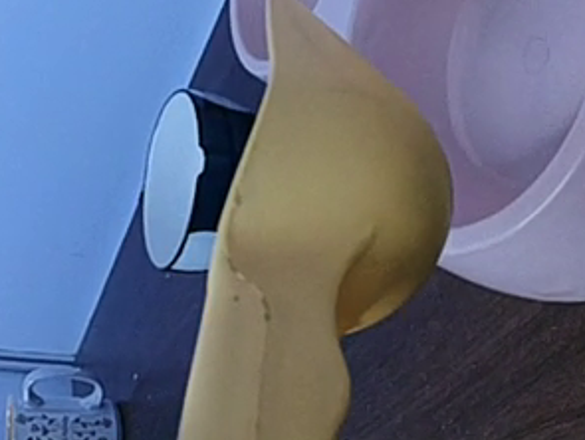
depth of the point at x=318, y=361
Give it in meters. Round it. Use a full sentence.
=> Looking through the camera, the point at x=318, y=361 is about 0.10 m away.
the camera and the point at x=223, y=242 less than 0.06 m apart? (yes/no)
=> No.
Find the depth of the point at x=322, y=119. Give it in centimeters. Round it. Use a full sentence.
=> From the lens, the point at x=322, y=119 is about 12 cm away.
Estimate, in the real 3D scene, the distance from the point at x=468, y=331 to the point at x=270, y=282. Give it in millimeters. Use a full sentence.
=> Measured in 3D, the distance from the point at x=468, y=331 to the point at x=270, y=282 is 169 mm.
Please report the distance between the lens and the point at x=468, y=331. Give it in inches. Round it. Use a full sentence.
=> The point at x=468, y=331 is at a depth of 10 in.
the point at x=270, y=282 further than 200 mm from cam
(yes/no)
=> No.
